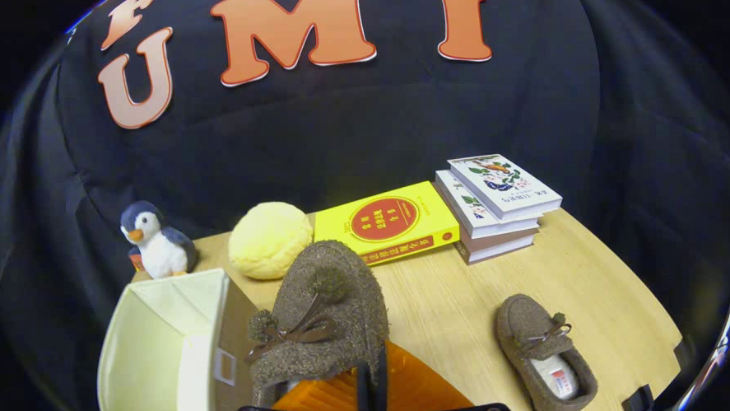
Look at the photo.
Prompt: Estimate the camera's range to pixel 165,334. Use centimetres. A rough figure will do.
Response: About 29 centimetres from the camera.

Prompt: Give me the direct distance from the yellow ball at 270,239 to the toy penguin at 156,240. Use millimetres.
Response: About 284 millimetres, straight-line.

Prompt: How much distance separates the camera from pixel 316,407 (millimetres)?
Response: Around 66 millimetres.

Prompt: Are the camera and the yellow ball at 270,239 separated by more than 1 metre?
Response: No

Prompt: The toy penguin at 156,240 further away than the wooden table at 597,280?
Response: Yes

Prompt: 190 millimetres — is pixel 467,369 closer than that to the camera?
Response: No

